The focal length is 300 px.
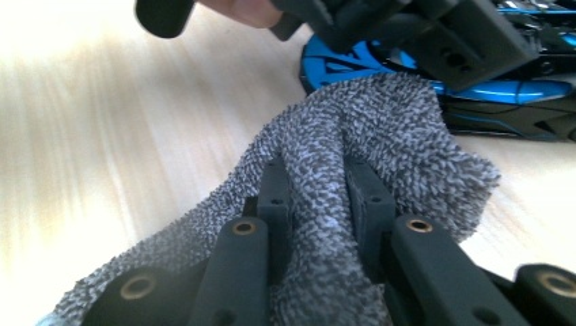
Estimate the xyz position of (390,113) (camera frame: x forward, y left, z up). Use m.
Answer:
(0.081, -0.029, 0.014)

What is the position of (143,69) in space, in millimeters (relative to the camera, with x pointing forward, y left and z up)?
(184, 90, 59)

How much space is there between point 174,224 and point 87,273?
58 millimetres

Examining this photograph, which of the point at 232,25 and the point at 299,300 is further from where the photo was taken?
the point at 232,25

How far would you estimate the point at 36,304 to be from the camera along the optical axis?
132 millimetres

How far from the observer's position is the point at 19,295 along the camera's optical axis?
0.14 m

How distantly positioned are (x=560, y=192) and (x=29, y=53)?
323mm

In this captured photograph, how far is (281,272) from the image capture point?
6.8 centimetres

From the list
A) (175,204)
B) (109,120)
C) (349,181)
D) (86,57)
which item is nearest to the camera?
(349,181)

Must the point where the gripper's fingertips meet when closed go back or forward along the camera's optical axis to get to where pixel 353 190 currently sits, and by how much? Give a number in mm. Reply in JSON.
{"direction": "back", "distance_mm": 40}

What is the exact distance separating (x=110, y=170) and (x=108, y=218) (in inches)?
1.04

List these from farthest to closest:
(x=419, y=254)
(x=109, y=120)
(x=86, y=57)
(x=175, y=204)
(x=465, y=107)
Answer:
(x=86, y=57)
(x=109, y=120)
(x=175, y=204)
(x=465, y=107)
(x=419, y=254)

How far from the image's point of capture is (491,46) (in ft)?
0.28

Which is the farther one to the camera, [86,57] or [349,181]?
[86,57]

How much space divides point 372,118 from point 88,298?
94 millimetres

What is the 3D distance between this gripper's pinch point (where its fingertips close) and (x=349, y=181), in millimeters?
37

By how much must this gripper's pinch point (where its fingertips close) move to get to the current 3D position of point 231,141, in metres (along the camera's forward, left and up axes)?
(0.037, 0.037, 0.019)

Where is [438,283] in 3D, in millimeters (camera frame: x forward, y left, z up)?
(49, -25, -20)

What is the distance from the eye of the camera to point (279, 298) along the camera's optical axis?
0.214 ft

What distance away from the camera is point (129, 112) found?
0.561 ft

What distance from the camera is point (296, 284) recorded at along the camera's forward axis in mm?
63

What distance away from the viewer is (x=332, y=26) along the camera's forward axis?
68 millimetres

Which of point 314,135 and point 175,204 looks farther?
point 175,204

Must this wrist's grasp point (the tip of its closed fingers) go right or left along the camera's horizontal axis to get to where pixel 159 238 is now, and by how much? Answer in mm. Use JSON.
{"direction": "left", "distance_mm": 56}

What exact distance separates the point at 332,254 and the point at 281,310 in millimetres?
16

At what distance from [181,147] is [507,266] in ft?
0.49

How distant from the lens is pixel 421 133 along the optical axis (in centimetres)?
7.6
